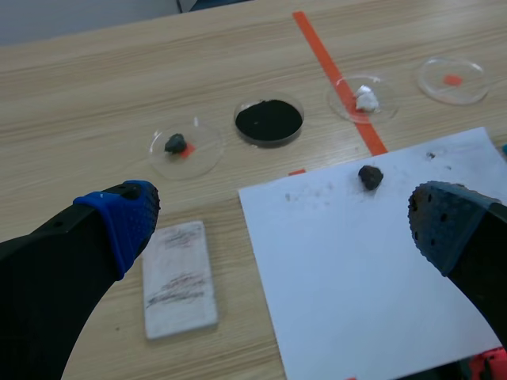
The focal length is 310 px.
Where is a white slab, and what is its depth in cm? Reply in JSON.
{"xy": [178, 277], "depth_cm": 28.2}
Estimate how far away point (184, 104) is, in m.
0.421
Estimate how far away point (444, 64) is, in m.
0.436
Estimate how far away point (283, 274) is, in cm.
29.4
